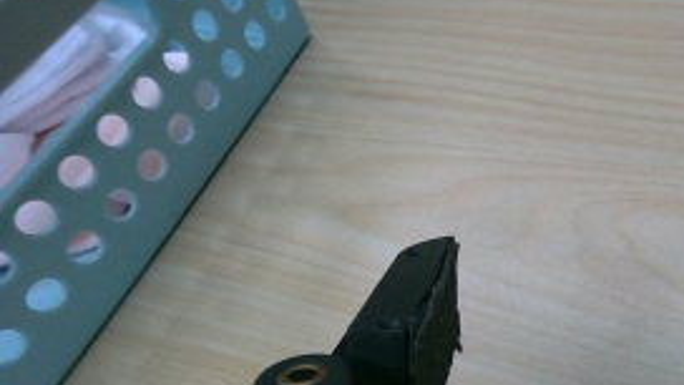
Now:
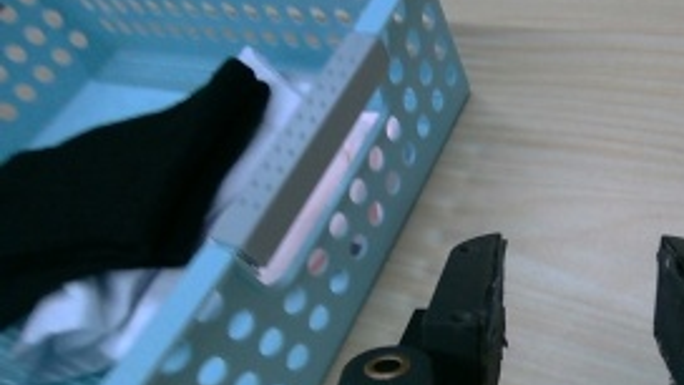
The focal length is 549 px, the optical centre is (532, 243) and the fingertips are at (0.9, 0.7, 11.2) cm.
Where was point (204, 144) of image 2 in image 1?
out of view
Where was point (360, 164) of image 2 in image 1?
[113, 94]
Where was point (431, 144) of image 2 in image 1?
[247, 89]
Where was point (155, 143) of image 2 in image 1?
out of view
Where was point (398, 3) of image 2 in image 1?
out of view
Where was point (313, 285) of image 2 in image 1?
[28, 249]
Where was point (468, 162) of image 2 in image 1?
[297, 114]
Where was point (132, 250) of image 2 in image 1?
out of view
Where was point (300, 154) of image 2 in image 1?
out of view
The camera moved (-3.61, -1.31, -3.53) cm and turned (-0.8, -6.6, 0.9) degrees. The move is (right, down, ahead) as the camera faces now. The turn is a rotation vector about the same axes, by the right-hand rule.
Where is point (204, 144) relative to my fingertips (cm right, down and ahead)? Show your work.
Match in image 1: out of view, so can't triangulate
Depth ≈ 22.9 cm
Right of the camera = (x − centre x) × depth ÷ focal length = (204 − 532) × 22.9 ÷ 549 = -13.7 cm
Down from the camera = (y − centre y) × depth ÷ focal length = (144 − 243) × 22.9 ÷ 549 = -4.1 cm
From the fingertips = (right, down, depth) − fingertips = (-13.7, -4.1, 22.9) − (0.9, 0.7, 11.2) = (-14.6, -4.8, 11.7) cm
Is that point where the fingertips would close? no
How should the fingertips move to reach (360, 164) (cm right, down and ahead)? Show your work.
Match in image 1: (113, 94)
Lens distortion: small
Corrected for the turn = (113, 94) rotated by (0.8, 6.6, -0.9) degrees = (202, 103)
Shift in x = 202 − 360 = -158 px
Pixels from centre = 202 − 532 = -330 px
Depth = (focal length × move right − pixels from centre × move ahead) ÷ shift = (549 × (-3.61) − (-330) × (-3.53)) ÷ (-158) = (-1981.89 − 1164.9) ÷ (-158) = -3146.79 ÷ (-158) = 19.9 cm
Right of the camera = (x − centre x) × depth ÷ focal length = (360 − 532) × 19.9 ÷ 549 = -6.2 cm
Down from the camera = (y − centre y) × depth ÷ focal length = (164 − 243) × 19.9 ÷ 549 = -2.9 cm
From the fingertips = (right, down, depth) − fingertips = (-6.2, -2.9, 19.9) − (0.9, 0.7, 11.2) = (-7.1, -3.6, 8.7) cm
Is that point where the fingertips would close? no
